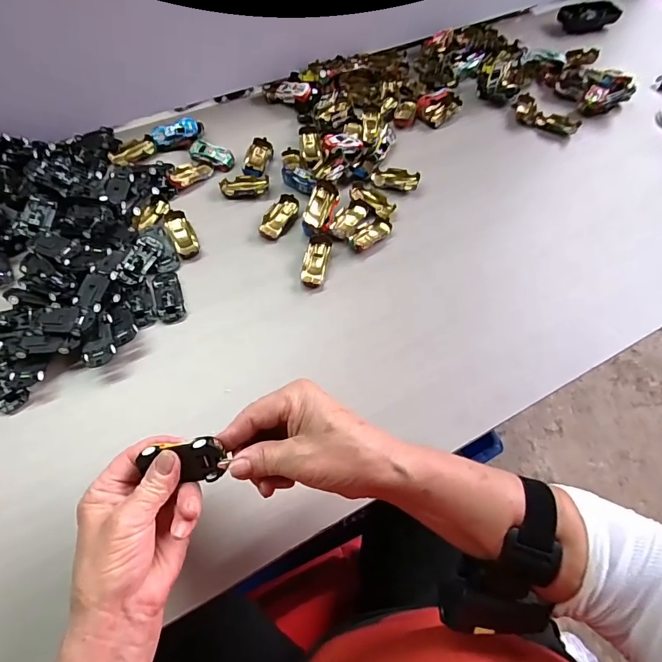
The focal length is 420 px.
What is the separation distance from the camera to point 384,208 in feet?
1.795

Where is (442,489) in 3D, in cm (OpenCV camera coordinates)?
(7.1, 10.2, 27.4)

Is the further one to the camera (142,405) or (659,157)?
(659,157)

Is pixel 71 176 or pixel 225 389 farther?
pixel 71 176

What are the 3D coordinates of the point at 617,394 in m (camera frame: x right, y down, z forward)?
(0.808, 0.182, 1.243)

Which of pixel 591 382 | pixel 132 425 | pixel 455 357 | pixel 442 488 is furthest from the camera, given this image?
pixel 591 382

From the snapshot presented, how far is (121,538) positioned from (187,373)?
0.648 ft

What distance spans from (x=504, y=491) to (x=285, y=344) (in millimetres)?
250

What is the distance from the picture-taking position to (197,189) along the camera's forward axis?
54.8cm

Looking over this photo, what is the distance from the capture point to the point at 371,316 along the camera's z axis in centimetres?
47.7

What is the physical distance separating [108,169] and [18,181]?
10.1 centimetres

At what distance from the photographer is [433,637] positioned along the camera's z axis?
29.3cm

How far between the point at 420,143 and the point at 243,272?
13.22 inches

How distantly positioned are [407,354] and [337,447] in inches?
8.12

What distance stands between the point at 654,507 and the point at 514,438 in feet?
1.207

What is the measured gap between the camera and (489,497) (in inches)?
10.80

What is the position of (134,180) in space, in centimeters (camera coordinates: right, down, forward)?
(-24.9, -19.0, 52.9)

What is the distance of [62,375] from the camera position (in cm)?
41.7

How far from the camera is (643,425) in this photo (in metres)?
1.214

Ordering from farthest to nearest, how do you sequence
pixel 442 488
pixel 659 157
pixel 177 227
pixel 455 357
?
pixel 659 157 > pixel 177 227 > pixel 455 357 > pixel 442 488

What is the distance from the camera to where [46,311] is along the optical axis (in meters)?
0.418

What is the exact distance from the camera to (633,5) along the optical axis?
0.866m

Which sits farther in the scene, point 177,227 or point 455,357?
point 177,227
